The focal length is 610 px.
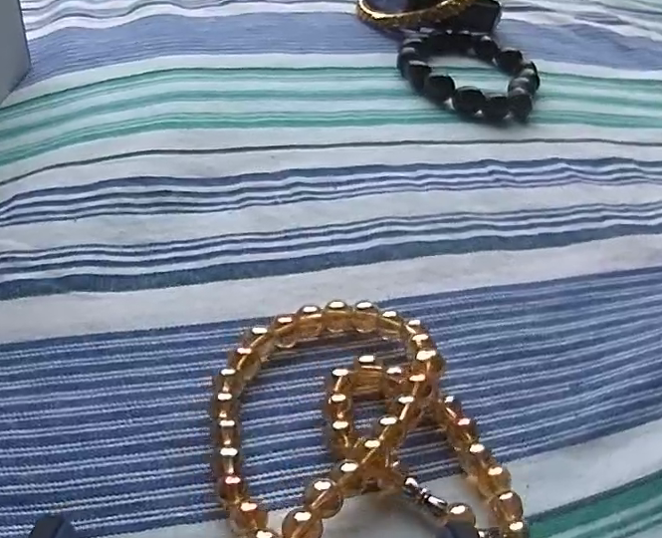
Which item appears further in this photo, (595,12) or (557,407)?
(595,12)

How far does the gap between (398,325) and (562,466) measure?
5.4cm

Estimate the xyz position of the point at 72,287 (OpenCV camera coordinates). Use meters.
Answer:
(-0.070, 0.004, 0.156)

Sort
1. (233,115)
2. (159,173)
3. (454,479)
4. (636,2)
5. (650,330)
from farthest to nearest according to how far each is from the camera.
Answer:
1. (636,2)
2. (233,115)
3. (159,173)
4. (650,330)
5. (454,479)

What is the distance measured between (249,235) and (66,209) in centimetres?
5.9

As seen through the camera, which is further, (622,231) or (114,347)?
(622,231)

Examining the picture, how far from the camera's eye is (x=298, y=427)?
5.32 inches

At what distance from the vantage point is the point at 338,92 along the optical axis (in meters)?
0.245

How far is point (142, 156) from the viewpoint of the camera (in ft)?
0.661

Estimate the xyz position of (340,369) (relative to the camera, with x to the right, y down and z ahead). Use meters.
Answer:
(0.002, 0.024, 0.147)

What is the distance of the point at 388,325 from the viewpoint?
15.4cm

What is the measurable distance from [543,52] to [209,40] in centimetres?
17.5

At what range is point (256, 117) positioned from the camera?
225 mm

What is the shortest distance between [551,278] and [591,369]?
1.31 inches

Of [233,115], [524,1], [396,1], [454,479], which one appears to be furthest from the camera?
[524,1]

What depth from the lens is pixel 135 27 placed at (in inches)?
11.13

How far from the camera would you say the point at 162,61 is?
0.836 ft

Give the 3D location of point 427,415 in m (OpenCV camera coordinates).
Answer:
(0.023, 0.034, 0.141)

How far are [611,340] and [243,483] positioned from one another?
11.3 centimetres

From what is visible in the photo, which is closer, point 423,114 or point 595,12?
point 423,114

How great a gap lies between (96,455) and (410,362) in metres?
0.076

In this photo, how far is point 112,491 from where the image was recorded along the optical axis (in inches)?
4.65

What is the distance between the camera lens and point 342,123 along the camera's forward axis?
0.750 feet
